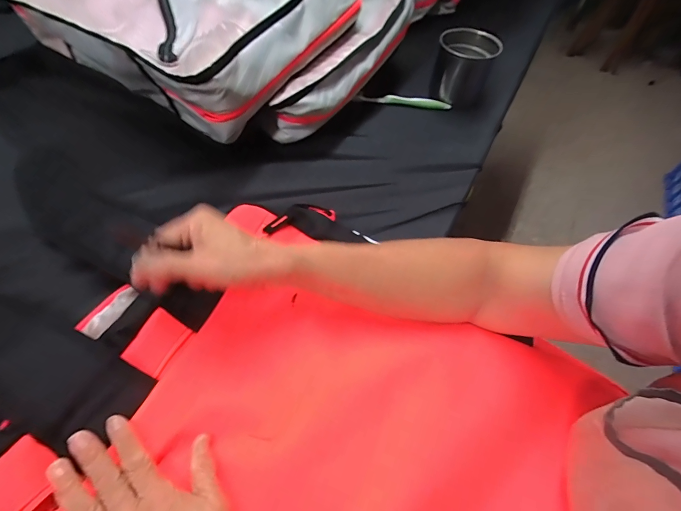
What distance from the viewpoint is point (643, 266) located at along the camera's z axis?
0.222 metres

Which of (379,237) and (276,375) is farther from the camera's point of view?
(379,237)

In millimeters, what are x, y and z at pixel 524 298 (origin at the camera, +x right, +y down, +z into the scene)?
(167, 39, 310)

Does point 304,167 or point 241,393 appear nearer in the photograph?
point 241,393

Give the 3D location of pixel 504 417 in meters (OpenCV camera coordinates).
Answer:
(0.158, 0.156, 0.330)

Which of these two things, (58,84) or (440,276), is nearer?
(440,276)

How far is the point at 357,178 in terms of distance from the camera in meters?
0.511

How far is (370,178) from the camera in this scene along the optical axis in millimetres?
513

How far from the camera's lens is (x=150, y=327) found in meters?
0.348

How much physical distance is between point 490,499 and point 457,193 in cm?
36.8

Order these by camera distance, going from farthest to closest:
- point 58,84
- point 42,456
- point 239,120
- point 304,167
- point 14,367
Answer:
point 58,84 > point 304,167 > point 239,120 > point 14,367 > point 42,456

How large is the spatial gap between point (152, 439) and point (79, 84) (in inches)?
23.29

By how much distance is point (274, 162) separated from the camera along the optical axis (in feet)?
1.679

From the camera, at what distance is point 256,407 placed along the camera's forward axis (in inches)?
12.43

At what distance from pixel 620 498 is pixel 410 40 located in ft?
3.141

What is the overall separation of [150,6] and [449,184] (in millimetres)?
514

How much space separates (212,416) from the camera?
312 mm

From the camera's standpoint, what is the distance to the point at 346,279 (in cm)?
32.3

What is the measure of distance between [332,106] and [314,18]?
0.387 ft

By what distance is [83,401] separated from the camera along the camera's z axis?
300 mm

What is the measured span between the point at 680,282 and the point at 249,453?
0.329 m

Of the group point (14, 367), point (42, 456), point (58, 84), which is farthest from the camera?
point (58, 84)

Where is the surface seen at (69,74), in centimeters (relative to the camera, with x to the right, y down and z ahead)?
(-45.5, -30.4, 57.4)
